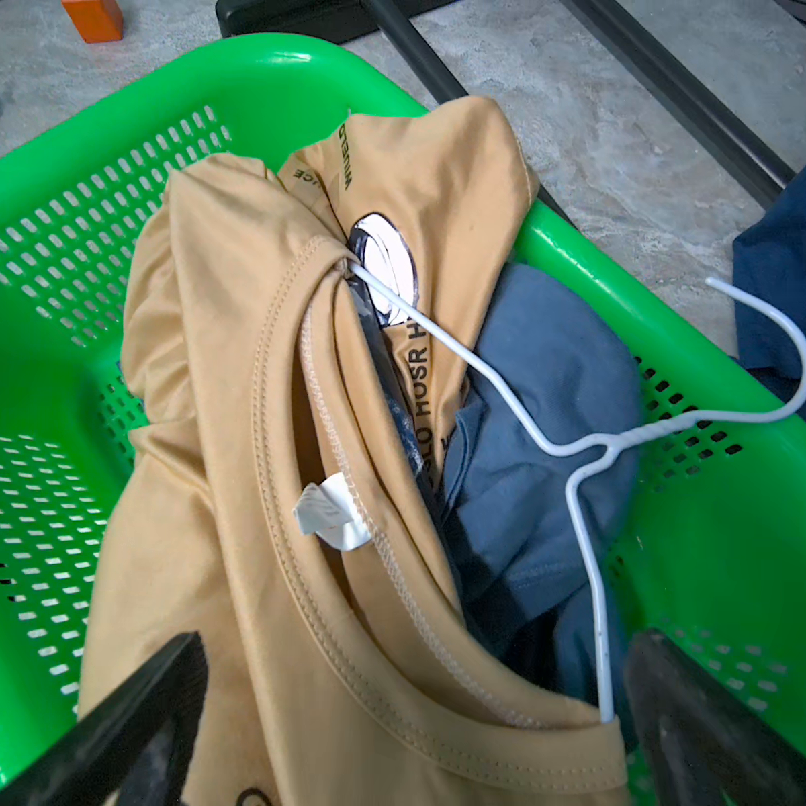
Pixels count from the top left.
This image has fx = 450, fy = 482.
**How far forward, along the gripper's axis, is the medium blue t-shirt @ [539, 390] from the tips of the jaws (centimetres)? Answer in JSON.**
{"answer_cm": 9.6}

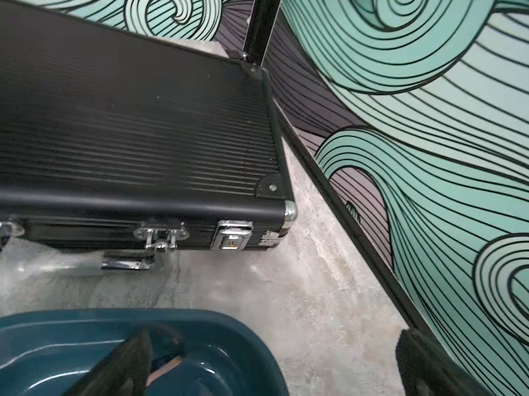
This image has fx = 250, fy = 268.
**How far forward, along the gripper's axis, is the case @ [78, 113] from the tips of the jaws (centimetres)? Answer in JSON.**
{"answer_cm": 13.2}

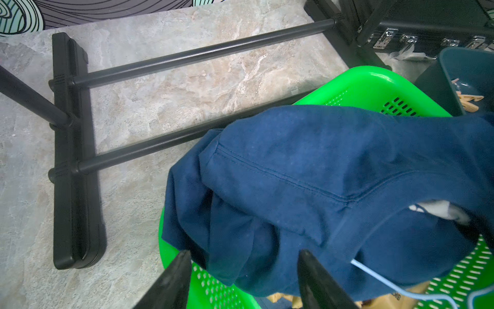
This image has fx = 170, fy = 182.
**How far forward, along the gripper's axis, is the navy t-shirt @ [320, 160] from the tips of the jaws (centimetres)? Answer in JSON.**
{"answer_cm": 7.9}

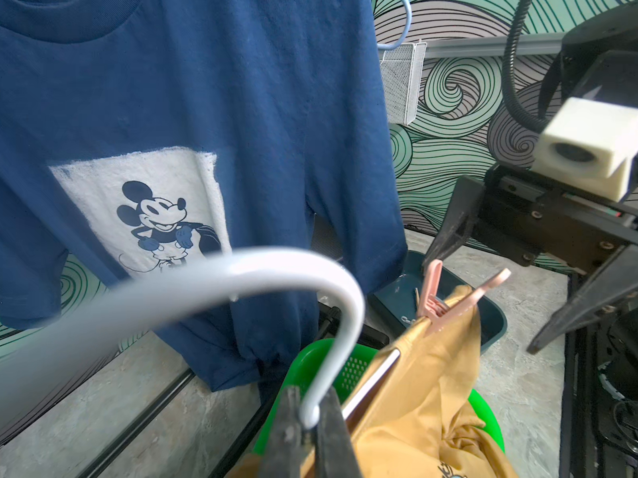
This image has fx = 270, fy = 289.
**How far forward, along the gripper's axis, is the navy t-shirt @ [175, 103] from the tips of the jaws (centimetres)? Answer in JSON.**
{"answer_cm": 19.0}

